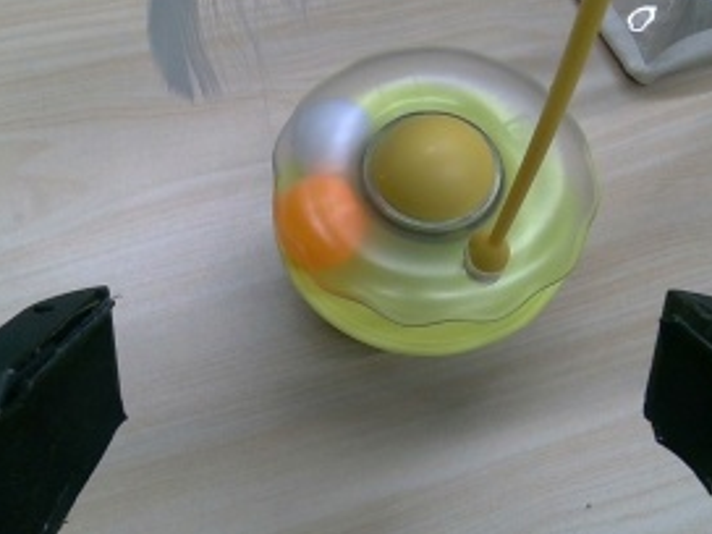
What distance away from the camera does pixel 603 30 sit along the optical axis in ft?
0.79

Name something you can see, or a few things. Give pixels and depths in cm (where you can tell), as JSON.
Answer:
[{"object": "yellow domed cat toy", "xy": [435, 202], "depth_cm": 14.5}, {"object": "orange ball", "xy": [320, 218], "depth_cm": 14.9}, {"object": "thin wand", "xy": [548, 111]}]

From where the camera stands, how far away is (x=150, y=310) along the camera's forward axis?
0.622 feet

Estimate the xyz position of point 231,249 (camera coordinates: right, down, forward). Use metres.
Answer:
(-0.044, -0.006, 0.199)

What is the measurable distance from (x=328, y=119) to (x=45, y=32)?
0.15 metres

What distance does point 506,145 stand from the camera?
0.15 metres

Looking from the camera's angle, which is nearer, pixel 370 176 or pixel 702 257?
pixel 370 176

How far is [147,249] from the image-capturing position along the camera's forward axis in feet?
0.65

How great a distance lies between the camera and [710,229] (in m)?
0.22

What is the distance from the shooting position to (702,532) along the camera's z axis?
180 mm

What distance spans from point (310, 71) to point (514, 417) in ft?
0.49

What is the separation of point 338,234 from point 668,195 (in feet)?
0.47

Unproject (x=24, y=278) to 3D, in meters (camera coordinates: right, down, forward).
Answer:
(-0.114, 0.004, 0.190)

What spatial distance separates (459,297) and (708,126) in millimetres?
159

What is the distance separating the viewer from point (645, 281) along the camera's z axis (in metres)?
0.21

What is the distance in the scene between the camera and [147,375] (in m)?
0.18

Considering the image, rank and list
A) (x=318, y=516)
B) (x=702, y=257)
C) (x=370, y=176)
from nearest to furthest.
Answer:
1. (x=370, y=176)
2. (x=318, y=516)
3. (x=702, y=257)

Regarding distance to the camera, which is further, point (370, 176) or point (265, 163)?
point (265, 163)
